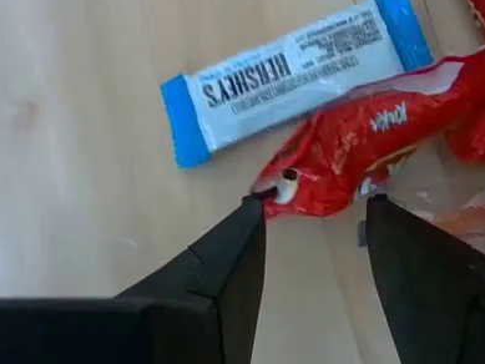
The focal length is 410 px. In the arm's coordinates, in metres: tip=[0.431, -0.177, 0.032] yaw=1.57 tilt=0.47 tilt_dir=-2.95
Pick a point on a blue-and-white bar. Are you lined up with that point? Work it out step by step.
Blue-and-white bar: at (289, 72)
Going straight down, the gripper lands at: (318, 210)
Offset right in the image ≈ -0.009 m
Offset up in the image ≈ 0.046 m
Image right, in the arm's axes = (cos(yaw), sin(yaw)) = (cos(1.57), sin(1.57)) = (0.001, 1.000)
Image up, in the arm's axes = (-sin(yaw), cos(yaw)) = (-1.000, 0.001)
Move = offset right * image right + offset up * image up = -0.009 * (0.001, 1.000) + 0.046 * (-1.000, 0.001) = (-0.046, -0.009) m
Target = tip + move = (0.431, -0.177) + (-0.046, -0.009) = (0.385, -0.186) m
Length of the move = sqrt((-0.046)^2 + (-0.009)^2) = 0.047 m
Lined up (within 0.02 m)? 0.047 >= 0.02, so no
